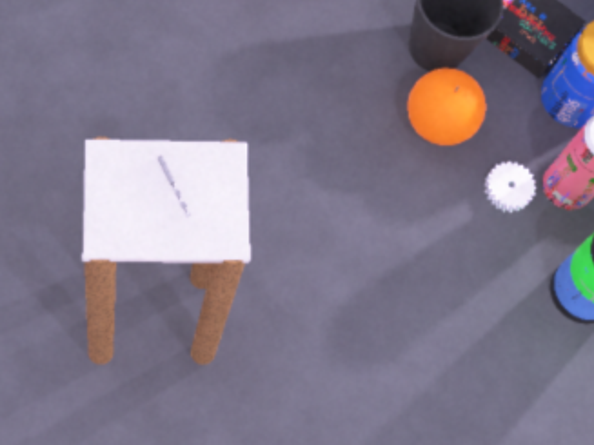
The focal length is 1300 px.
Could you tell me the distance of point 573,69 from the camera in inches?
50.94

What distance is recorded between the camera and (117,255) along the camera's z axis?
0.937 m

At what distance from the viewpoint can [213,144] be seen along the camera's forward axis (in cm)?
97.7

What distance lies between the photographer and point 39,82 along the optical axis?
1313 mm
